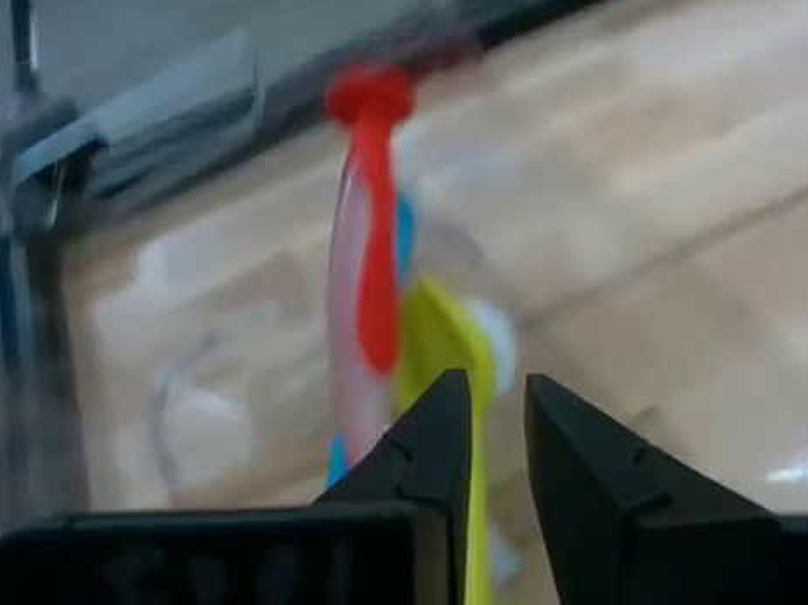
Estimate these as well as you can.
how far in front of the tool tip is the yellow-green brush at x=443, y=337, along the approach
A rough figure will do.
The yellow-green brush at x=443, y=337: 4cm.
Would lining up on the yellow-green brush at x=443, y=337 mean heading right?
No
